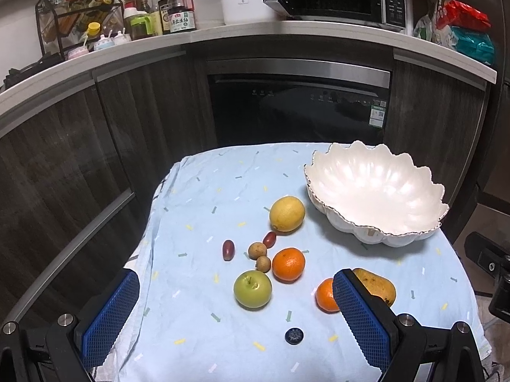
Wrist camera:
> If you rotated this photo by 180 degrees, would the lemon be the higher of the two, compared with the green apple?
no
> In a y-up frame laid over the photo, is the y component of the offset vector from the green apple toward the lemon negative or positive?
positive
